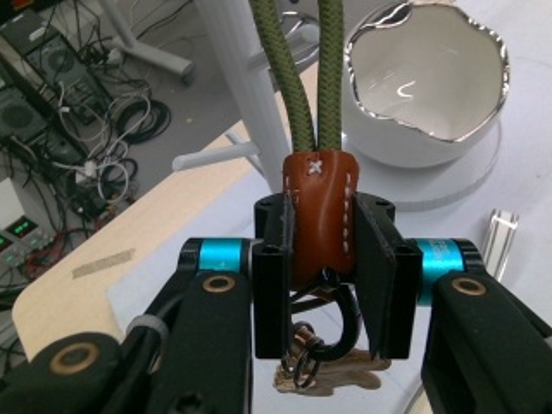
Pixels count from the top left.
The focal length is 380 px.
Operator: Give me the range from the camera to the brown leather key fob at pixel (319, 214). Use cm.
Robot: 9.0 centimeters
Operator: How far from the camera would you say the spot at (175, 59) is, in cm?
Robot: 153.5 centimeters
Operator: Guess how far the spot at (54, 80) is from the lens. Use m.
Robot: 1.333 meters
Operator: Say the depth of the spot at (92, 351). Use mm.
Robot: 57 millimeters
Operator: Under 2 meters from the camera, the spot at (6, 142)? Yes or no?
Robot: yes
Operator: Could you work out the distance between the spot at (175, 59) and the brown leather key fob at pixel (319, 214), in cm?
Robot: 162.2 centimeters
